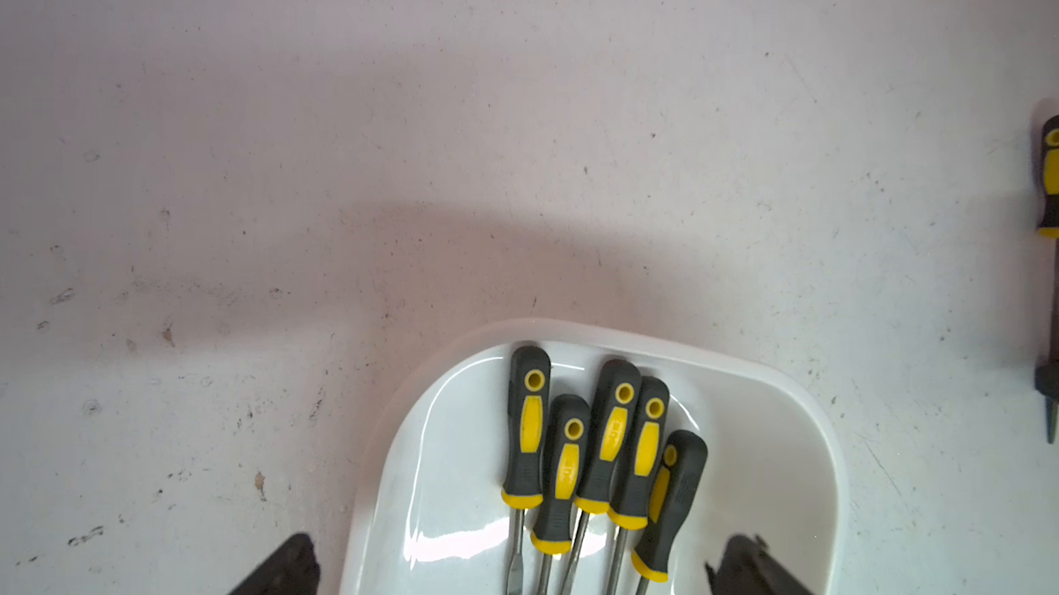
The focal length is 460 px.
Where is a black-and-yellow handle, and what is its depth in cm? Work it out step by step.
Pixel: (528, 373)
Endpoints: (521, 509), (531, 346)
Apparent size = √((531 - 521)² + (509 - 346)²) = 163 px
Actual size ≈ 6.3 cm
Distance from the camera = focal length × actual size / apparent size = 460 × 6.3 / 163 = 17.8 cm
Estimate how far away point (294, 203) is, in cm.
17.9
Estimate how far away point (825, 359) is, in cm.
23.1
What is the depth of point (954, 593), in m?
0.255
